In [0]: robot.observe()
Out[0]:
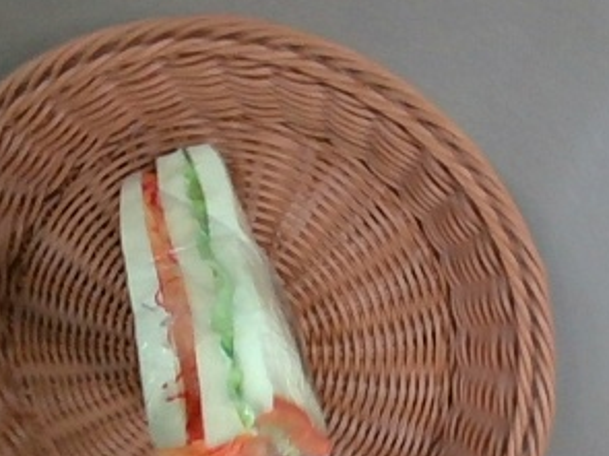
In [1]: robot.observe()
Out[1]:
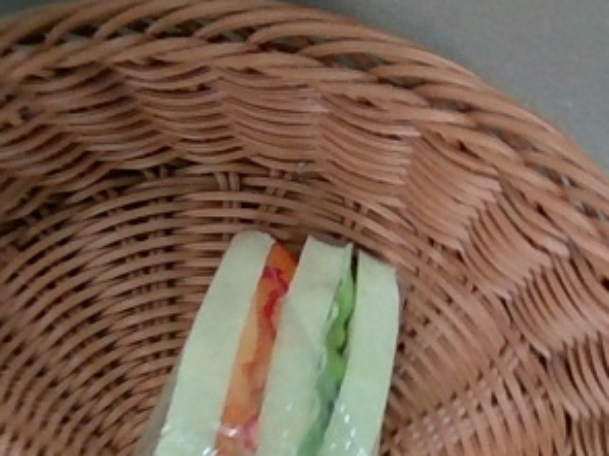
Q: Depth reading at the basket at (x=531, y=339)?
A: 0.217 m, roughly.
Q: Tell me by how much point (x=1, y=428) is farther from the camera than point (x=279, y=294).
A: About 0.042 m further away.
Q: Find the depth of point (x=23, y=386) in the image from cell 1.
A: Around 0.241 m.
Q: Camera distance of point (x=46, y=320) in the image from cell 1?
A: Depth: 0.238 m.
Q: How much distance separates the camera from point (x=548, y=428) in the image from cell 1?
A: 0.223 m from the camera.
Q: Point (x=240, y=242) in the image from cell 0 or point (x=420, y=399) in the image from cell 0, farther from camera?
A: Probably point (x=420, y=399) in the image from cell 0.
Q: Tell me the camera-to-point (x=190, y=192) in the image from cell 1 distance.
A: That's 0.232 m.
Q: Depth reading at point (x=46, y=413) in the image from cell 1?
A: It's 0.241 m away.
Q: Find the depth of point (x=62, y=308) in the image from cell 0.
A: Looks like 0.381 m.
